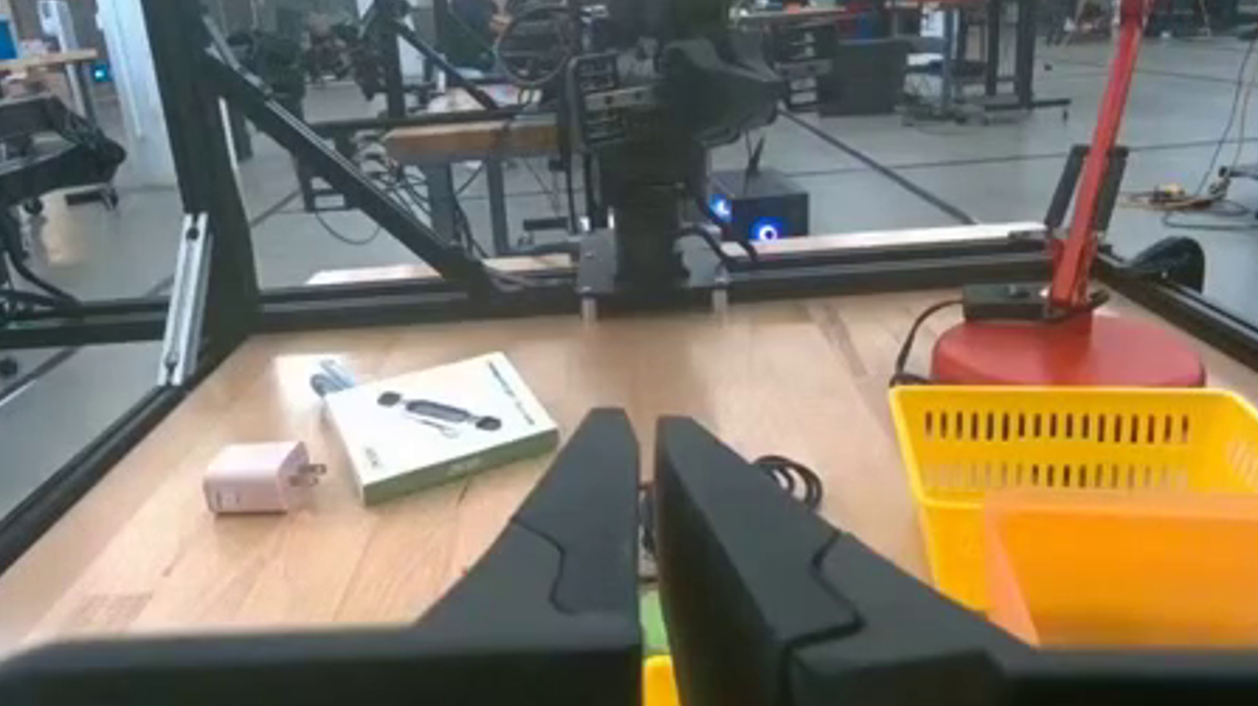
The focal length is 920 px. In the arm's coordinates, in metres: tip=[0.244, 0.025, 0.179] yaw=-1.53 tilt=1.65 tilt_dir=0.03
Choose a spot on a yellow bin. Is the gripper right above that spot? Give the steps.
Yellow bin: at (1096, 443)
Where the gripper would land: below the image
Offset right in the image ≈ 0.223 m
Offset up in the image ≈ 0.297 m
Image right, in the arm's axes = (cos(yaw), sin(yaw)) = (cos(-1.53), sin(-1.53)) = (0.041, -0.999)
Image up, in the arm's axes = (-sin(yaw), cos(yaw)) = (0.999, 0.041)
Move = offset right × image right + offset up × image up = 0.223 × (0.041, -0.999) + 0.297 × (0.999, 0.041) = (0.306, -0.211) m
Target = tip + move = (0.244, 0.025) + (0.306, -0.211) = (0.550, -0.186) m
Length of the move = √(0.306² + (-0.211)²) = 0.372 m
Lined up (within 0.02 m)? 0.372 ≥ 0.02, so no
